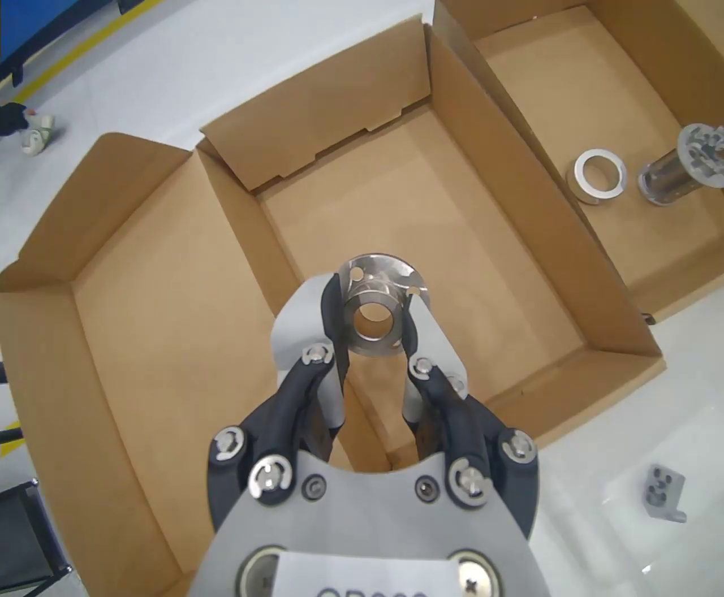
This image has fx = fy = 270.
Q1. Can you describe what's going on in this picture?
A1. A two-fingered robot gripper is positioned around a shiny flanged metal part above open cardboard boxes. Another box at the upper right holds a metal ring and a cylindrical metal part. The boxes sit on a pale surface, with a small grey part lying outside them.

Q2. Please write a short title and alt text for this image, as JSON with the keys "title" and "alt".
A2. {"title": "Gripper at Work Over Cardboard Boxes", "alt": "A robot gripper with two fingers around a shiny metal part, seen from above with open cardboard boxes below."}

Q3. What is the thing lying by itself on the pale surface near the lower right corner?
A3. A small grey part with holes

Q4. depth from camera for the box at pixel column 429, row 216
Answer in cm.
A4. The depth is 24.9 cm.

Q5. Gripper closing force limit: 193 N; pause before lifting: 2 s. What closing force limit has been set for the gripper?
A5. 193 N

